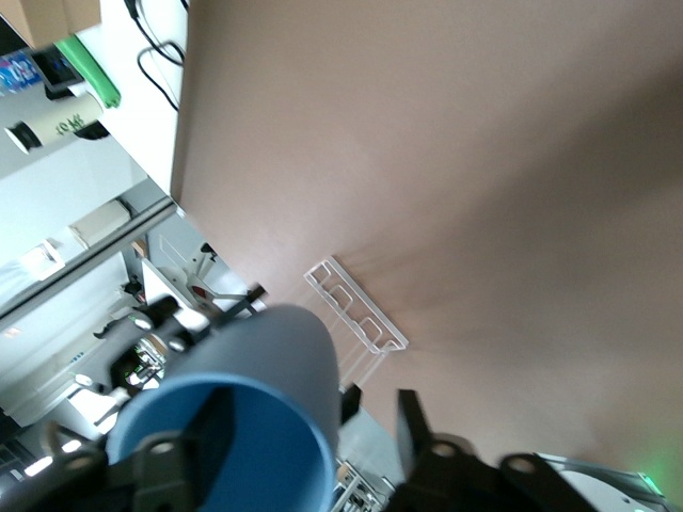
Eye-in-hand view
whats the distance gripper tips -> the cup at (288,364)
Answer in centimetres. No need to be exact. about 3 centimetres
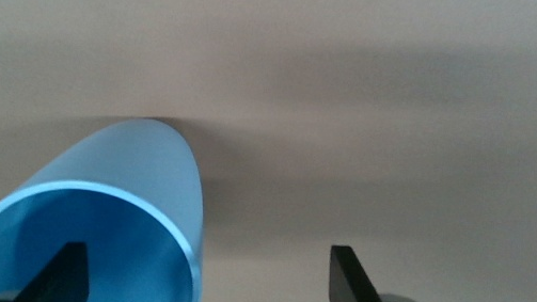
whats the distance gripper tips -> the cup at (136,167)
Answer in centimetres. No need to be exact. about 5 centimetres
